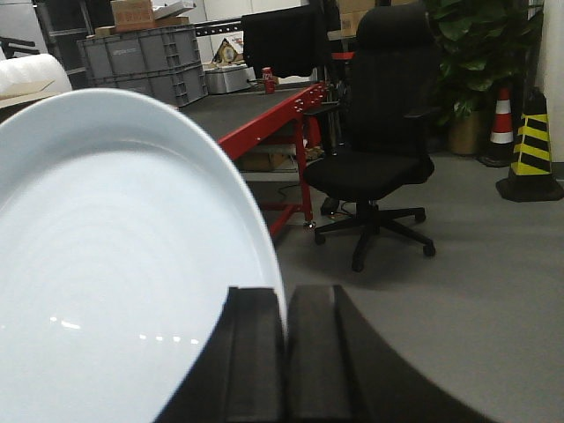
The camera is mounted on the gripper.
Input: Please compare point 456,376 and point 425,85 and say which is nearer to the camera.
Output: point 456,376
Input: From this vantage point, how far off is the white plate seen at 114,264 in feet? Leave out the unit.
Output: 0.6
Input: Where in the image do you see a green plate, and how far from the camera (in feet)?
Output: no green plate visible
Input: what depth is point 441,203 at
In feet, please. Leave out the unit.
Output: 8.3
